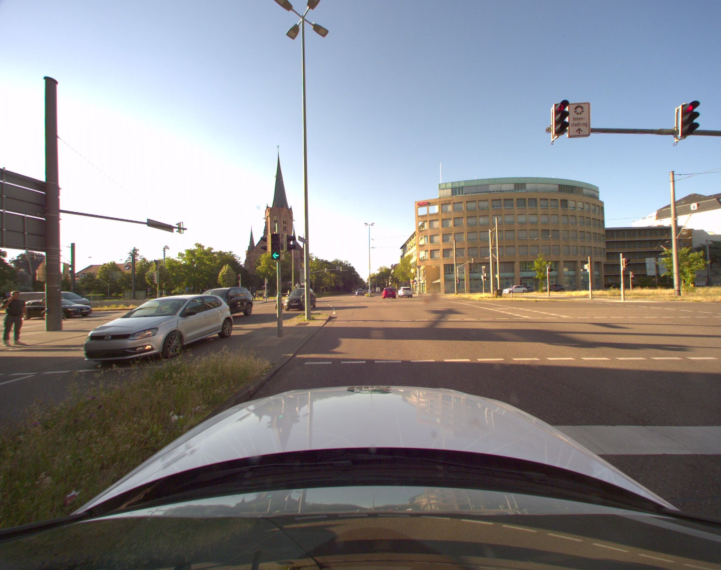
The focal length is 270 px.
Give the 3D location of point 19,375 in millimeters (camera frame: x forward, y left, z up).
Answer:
(5485, 7028, -1846)

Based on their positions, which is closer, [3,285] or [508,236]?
[508,236]

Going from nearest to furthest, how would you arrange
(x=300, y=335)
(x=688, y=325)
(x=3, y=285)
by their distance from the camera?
(x=300, y=335) → (x=688, y=325) → (x=3, y=285)

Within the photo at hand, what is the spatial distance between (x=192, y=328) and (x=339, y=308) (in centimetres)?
1226

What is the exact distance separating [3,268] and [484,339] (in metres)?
107

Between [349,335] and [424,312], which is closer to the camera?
[349,335]

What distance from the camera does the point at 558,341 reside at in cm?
706

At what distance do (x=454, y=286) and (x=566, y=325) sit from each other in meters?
54.7

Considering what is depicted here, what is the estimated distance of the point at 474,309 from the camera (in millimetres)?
15826

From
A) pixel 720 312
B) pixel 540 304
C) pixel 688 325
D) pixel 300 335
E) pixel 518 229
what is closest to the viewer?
pixel 300 335

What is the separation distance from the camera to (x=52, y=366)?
601cm

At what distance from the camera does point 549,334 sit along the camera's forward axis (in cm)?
796

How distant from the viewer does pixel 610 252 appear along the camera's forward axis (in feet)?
244

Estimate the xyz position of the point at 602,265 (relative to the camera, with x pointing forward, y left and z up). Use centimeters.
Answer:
(6790, -5967, 433)

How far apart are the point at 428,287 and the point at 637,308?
59.6 metres

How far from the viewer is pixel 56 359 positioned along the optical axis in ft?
22.3

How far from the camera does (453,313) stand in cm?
1372

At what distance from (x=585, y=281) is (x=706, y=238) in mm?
42301

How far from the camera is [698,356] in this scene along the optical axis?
5453 millimetres

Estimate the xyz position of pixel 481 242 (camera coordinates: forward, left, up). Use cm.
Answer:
(6081, -2613, 917)

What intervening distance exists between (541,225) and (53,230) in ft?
239

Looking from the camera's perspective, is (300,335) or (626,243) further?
(626,243)

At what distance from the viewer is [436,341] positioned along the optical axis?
7.31 meters
